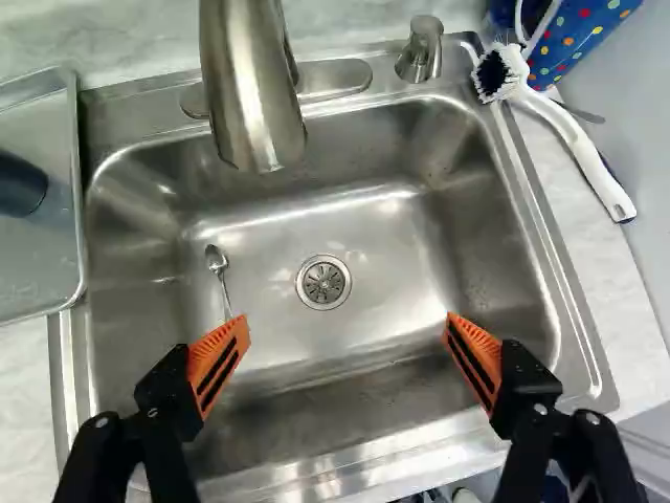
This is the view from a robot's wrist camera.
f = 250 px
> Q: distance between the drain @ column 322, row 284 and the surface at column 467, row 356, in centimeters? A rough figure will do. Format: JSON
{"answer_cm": 38}
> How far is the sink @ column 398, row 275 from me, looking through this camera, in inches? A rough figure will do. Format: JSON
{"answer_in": 20}
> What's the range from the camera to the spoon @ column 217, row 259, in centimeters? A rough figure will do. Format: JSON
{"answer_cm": 49}
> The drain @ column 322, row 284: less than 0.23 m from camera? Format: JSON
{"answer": false}
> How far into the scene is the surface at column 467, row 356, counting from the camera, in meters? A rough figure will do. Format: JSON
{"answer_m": 0.15}
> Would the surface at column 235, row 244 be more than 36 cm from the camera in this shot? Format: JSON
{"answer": true}
